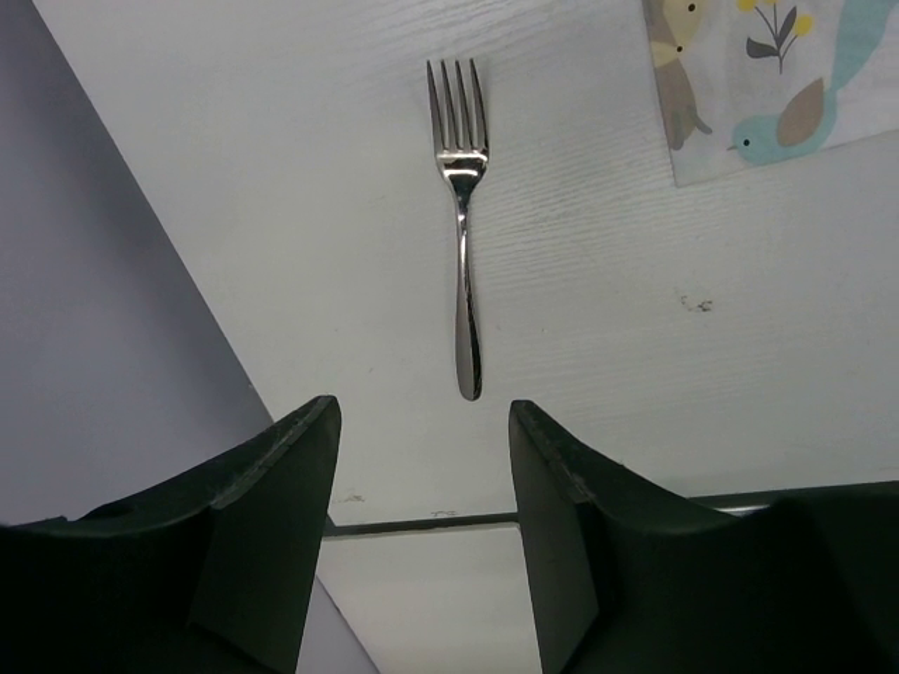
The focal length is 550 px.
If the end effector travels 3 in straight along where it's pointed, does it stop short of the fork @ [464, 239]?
yep

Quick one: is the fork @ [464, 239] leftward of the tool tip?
nope

